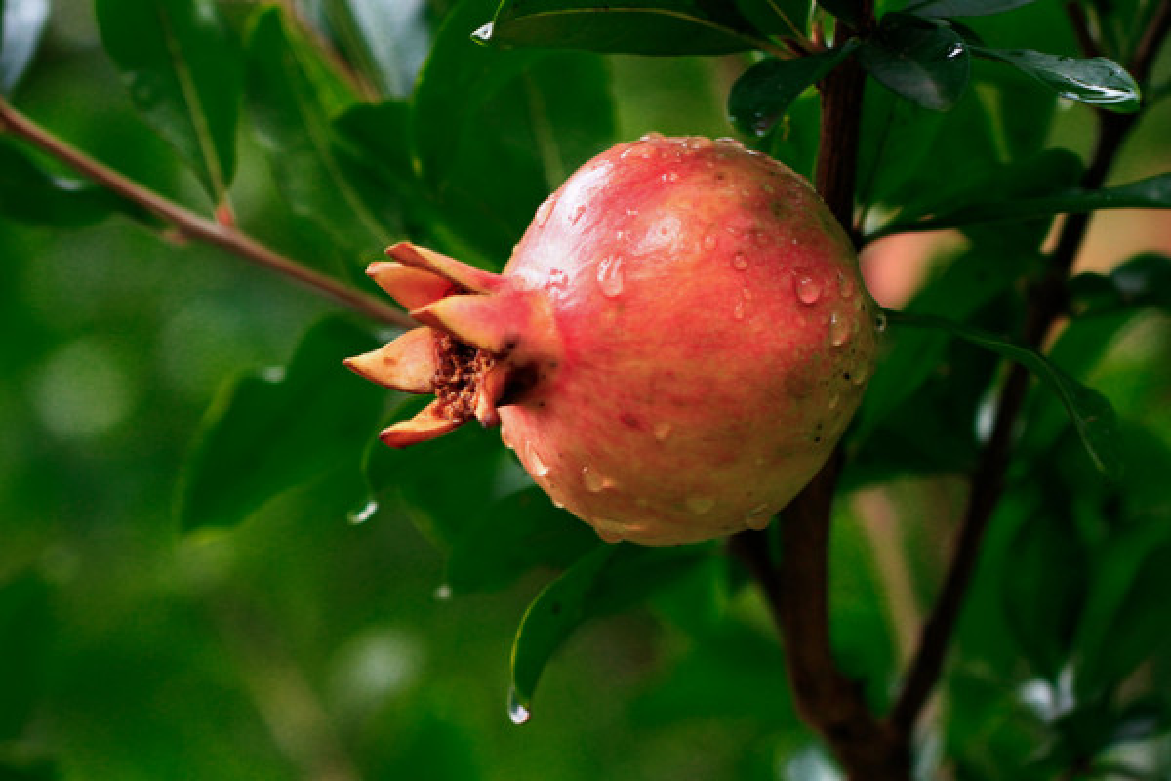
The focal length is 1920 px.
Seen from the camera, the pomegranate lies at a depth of 32 centimetres.
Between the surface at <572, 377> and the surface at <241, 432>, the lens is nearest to the surface at <572, 377>.
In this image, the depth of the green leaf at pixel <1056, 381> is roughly 35 centimetres.
